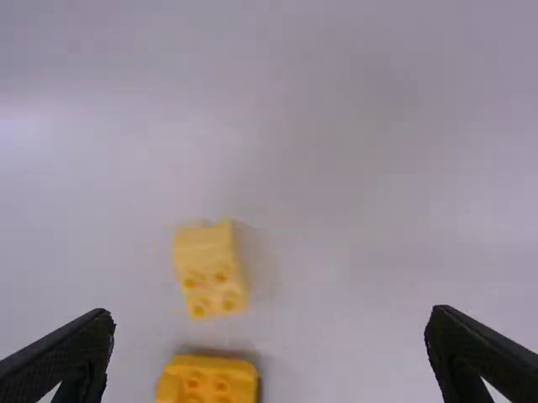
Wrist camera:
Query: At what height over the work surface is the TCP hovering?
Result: 8.6 cm.
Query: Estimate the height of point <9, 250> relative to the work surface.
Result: 0.0 cm.
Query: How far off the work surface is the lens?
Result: 17.0 cm.
